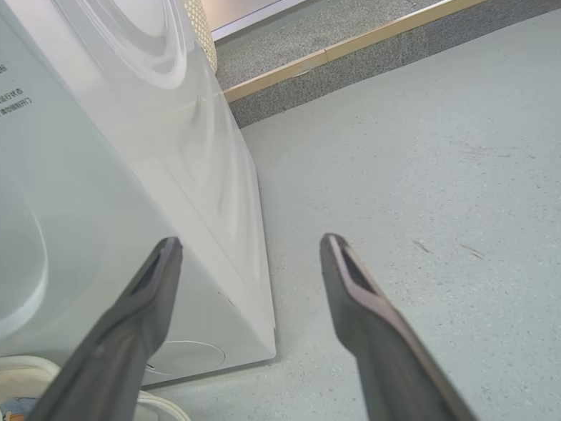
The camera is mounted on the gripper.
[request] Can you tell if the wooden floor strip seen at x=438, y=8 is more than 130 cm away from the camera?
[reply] no
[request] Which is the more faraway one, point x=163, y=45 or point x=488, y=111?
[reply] That would be point x=488, y=111.
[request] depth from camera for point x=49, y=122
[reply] 19.6 cm from the camera.
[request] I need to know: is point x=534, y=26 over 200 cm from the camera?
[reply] no
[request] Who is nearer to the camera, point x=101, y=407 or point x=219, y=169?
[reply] Point x=101, y=407 is nearer the lens.
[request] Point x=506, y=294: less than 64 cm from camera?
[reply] yes
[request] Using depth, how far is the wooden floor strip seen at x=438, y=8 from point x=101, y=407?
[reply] Straight line: 97.9 cm.
